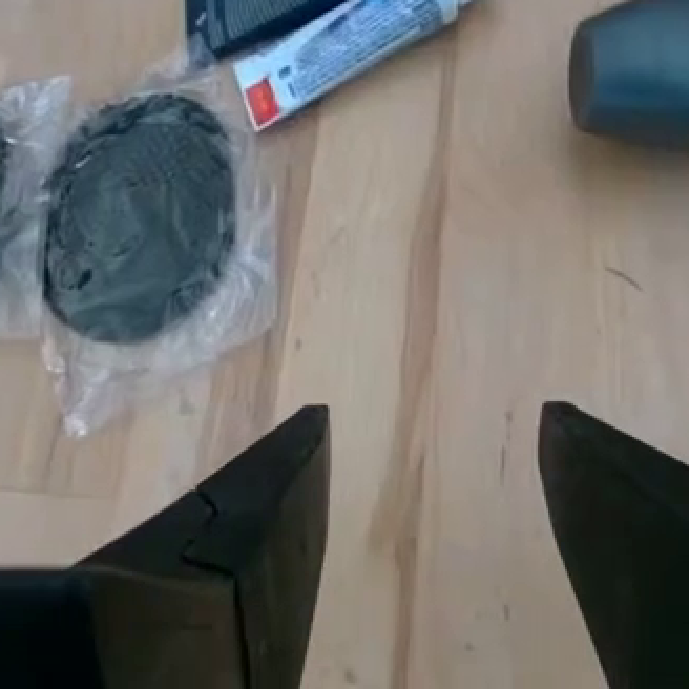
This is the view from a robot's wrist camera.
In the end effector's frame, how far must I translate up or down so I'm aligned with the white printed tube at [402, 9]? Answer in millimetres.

It's 72 millimetres up in the gripper's frame.

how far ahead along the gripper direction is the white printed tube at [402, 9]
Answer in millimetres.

158 millimetres from the fingertips.

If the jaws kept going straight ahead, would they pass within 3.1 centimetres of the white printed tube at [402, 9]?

No.

